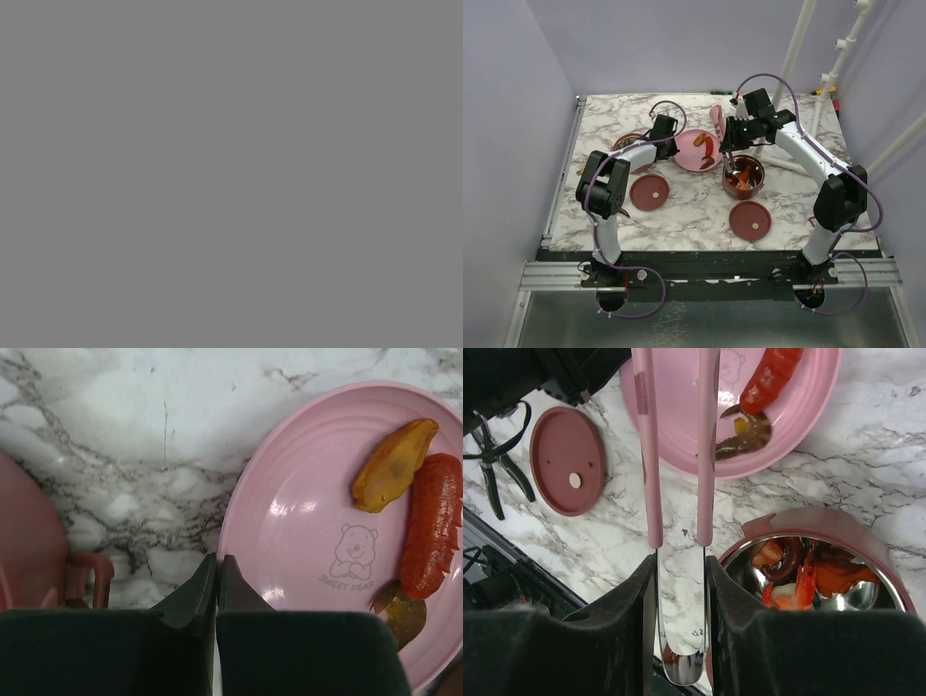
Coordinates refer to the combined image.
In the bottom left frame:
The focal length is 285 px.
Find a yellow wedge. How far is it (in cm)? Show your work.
Position in the image: (394, 464)
Endpoints: (362, 510), (425, 418)
Size in pixels = √((425 − 362)² + (510 − 418)²) = 112 px
Physical size ≈ 6.3 cm
Distance from the camera = focal length × physical size / size in pixels = 285 × 6.3 / 112 = 16.0 cm
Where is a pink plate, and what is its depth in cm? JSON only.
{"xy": [289, 529], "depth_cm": 17.2}
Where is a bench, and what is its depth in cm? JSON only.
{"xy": [144, 420], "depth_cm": 15.1}
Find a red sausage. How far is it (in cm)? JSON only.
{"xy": [434, 522], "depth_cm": 17.6}
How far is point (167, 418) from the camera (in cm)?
15.4
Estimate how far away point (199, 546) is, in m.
0.170
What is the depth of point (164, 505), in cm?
16.1
